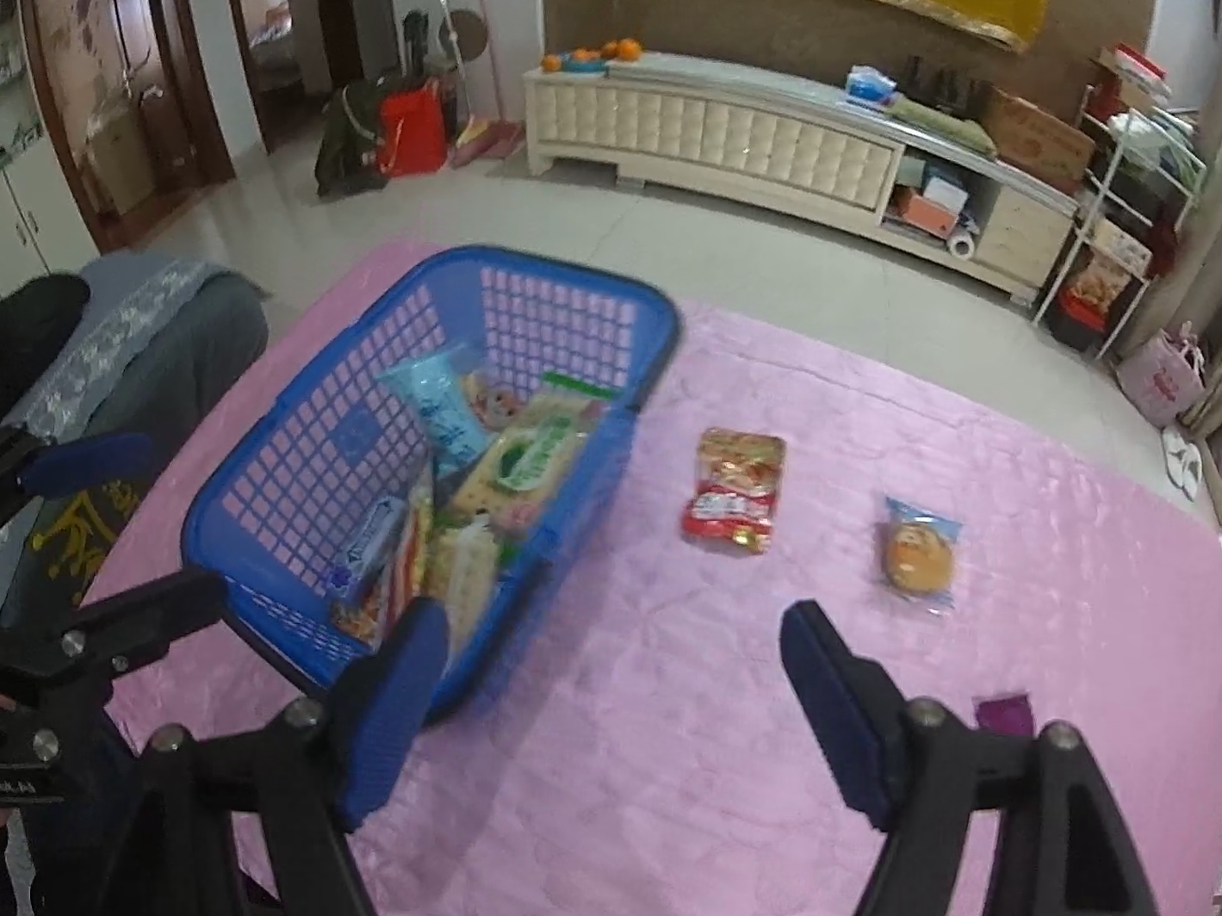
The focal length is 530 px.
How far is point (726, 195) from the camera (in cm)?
139.3
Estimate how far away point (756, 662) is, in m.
0.29
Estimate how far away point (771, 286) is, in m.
1.20
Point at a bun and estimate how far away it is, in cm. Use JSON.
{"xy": [919, 554], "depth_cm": 30.2}
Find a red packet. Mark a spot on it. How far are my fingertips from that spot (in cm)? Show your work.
Where the fingertips would meet: pixel (617, 611), depth ≈ 12.9 cm
Red packet: pixel (733, 490), depth ≈ 35.0 cm
Ahead = object depth - fingertip depth = 35.0 - 12.9 = 22.1 cm
Right of the fingertips ≈ 8.0 cm
Down from the fingertips ≈ -2.0 cm
Distance = sqrt(ahead^2 + right^2 + down^2) = sqrt(22.1^2 + 8.0^2 + (-2.0)^2) = 23.6 cm
